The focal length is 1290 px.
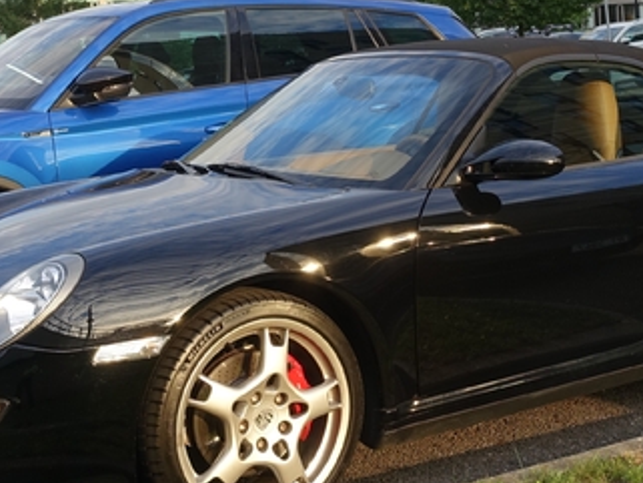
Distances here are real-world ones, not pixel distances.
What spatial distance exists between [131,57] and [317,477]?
375cm

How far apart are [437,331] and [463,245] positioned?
0.29 meters

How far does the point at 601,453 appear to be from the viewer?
13.0ft

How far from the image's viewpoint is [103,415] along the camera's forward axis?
134 inches

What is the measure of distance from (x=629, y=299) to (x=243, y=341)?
1.53m

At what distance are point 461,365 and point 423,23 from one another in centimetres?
420

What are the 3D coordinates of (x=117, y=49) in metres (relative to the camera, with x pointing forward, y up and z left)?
(6.94, 1.03, 1.10)

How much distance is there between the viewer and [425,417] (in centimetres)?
403

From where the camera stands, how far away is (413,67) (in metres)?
4.77

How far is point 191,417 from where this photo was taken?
3626mm

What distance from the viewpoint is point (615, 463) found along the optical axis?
152 inches

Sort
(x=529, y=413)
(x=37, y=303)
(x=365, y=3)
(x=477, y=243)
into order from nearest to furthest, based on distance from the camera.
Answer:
(x=37, y=303)
(x=477, y=243)
(x=529, y=413)
(x=365, y=3)

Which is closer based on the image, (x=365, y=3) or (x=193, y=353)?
(x=193, y=353)

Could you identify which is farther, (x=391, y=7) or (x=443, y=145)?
(x=391, y=7)

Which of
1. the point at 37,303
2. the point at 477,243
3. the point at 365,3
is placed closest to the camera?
the point at 37,303

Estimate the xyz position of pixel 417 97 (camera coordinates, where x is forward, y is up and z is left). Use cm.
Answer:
(454, 51, -34)

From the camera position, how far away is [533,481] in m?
3.72

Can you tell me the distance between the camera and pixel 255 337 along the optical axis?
3.70m

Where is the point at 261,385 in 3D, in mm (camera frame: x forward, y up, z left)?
(3673, -412, 171)

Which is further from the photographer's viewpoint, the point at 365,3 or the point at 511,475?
the point at 365,3

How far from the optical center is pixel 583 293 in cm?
437

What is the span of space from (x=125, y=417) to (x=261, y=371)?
44 centimetres

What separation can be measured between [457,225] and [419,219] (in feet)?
0.47
